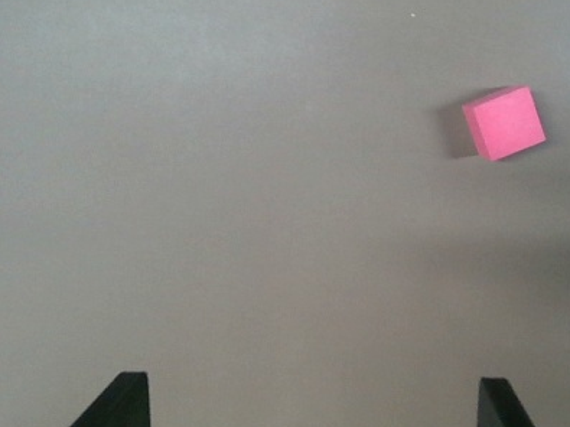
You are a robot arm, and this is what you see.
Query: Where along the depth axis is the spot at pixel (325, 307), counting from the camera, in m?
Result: 0.669 meters or so.
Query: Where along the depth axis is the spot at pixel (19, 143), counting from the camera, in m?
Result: 0.674 meters or so.
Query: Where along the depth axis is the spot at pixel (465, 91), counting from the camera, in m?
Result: 0.594 meters or so.
